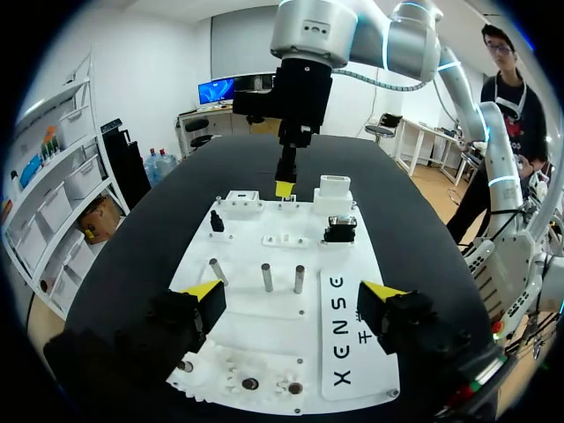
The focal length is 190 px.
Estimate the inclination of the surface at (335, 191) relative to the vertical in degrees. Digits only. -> 8
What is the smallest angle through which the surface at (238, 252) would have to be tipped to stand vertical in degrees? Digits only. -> 90
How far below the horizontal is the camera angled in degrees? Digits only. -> 37
